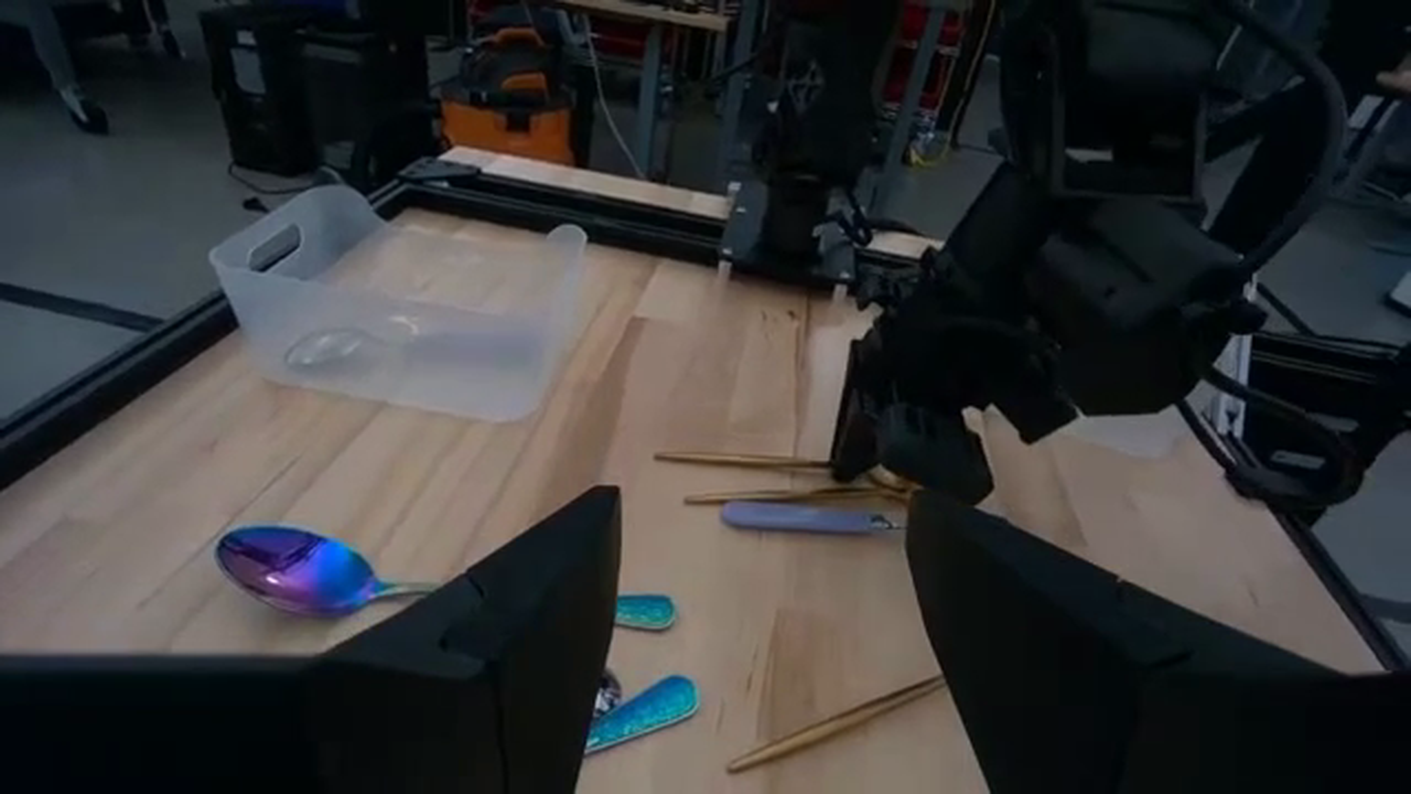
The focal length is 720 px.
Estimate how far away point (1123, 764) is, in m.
0.061
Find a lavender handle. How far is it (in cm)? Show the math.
Pixel: (772, 517)
Edges: (721, 513), (891, 523)
Apparent size = sqrt((891 - 721)^2 + (523 - 513)^2) = 170 px
Real size ≈ 10.1 cm
Depth = focal length * real size / apparent size = 720 * 10.1 / 170 = 42.8 cm
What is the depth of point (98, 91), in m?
3.171
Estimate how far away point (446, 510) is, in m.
0.381
